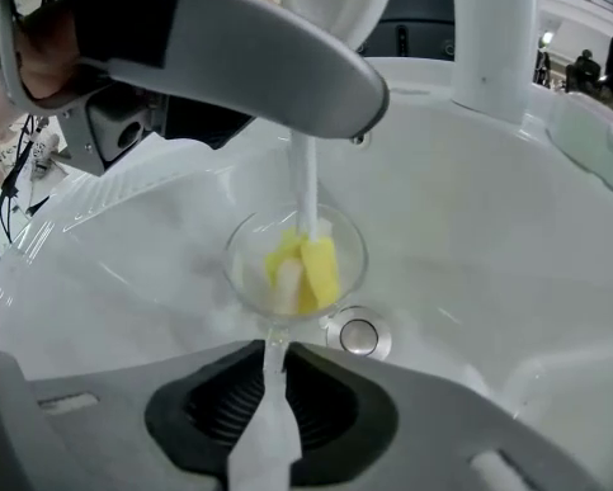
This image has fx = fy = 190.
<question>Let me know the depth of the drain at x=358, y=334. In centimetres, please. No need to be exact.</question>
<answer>16</answer>
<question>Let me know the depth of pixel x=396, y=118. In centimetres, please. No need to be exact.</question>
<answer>13</answer>
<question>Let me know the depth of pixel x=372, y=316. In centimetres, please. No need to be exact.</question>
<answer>17</answer>
